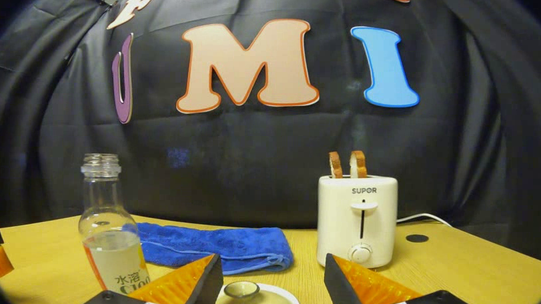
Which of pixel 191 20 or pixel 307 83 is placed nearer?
pixel 307 83

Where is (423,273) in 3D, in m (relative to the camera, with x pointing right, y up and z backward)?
(0.243, -0.212, -0.216)

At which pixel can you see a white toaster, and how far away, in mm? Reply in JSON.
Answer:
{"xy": [357, 219], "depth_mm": 278}

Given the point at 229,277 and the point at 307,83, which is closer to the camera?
the point at 229,277

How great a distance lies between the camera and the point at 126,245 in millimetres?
142

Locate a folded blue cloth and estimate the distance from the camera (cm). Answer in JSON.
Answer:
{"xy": [213, 246], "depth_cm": 34.8}

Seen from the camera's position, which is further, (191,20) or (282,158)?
(191,20)

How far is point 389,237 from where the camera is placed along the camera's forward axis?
0.265 m

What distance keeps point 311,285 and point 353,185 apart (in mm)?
182

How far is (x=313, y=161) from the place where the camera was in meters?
0.523

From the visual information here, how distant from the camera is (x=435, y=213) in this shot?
449 mm

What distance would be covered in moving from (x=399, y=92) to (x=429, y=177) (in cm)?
27.4

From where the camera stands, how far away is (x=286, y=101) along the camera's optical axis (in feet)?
1.729

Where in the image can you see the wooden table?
(470,269)

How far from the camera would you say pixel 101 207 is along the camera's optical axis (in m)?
0.141

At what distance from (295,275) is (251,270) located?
2.87 inches

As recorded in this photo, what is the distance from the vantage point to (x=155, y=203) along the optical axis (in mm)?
596

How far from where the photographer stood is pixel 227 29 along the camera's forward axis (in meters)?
0.542

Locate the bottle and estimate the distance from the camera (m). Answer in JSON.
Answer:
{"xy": [113, 236], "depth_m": 0.136}

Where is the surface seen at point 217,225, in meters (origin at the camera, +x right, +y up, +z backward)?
(-0.158, -0.245, -0.581)

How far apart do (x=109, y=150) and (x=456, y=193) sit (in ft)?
3.743
